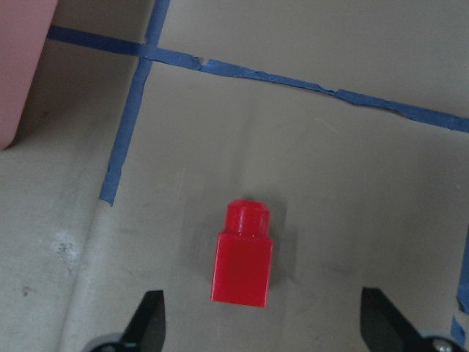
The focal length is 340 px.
Question: Lateral offset, tool tip to the red block near column 242, row 273?
Answer: 0.8 cm to the left to line up with the red block near column 242, row 273.

Question: What is the vertical displacement of the red block near column 242, row 273 from the gripper axis in the gripper's own frame?
Answer: Nudge it 0.1 cm up.

Question: Depth of the red block near column 242, row 273 from the viewer?
Answer: 18.8 cm.

